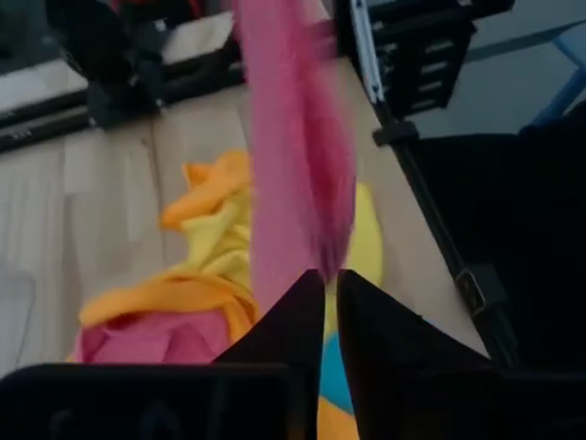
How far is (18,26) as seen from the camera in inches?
80.40

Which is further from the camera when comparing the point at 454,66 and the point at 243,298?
the point at 454,66

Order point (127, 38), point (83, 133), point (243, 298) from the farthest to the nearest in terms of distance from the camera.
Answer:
point (83, 133)
point (127, 38)
point (243, 298)

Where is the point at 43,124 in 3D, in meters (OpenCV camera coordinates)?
(-0.397, -0.152, 0.632)

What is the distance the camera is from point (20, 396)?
0.034m

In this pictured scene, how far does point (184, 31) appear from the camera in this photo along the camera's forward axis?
2.344ft

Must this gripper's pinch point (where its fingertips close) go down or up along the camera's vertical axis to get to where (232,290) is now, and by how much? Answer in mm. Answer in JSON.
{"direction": "down", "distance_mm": 56}

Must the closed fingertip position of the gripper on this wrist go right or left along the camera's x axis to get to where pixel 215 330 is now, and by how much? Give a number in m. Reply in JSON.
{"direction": "left", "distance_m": 0.096}

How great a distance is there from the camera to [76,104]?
648 mm

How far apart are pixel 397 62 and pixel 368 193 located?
29.2cm

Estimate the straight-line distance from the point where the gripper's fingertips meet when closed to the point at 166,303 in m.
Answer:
0.322

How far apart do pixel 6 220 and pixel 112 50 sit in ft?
0.948

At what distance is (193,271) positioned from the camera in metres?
0.435

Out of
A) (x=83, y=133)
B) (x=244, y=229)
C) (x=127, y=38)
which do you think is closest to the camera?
(x=244, y=229)

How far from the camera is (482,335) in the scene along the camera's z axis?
0.426 meters

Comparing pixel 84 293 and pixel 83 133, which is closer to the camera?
pixel 84 293

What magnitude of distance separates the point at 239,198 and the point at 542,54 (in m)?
1.755

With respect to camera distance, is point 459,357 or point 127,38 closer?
point 459,357

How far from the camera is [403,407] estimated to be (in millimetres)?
62

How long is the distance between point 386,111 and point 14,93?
63.4 cm

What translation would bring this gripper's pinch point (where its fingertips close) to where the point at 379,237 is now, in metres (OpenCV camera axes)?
(0.094, 0.002, 0.377)

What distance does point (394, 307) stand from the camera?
8.0cm

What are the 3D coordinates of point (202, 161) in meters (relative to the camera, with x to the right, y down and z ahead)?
(-0.132, -0.085, 0.581)

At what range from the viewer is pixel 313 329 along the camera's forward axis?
72mm

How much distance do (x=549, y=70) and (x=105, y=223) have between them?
180.8cm

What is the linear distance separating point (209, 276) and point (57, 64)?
1.819 feet

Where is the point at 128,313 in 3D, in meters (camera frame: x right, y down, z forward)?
(-0.161, 0.092, 0.390)
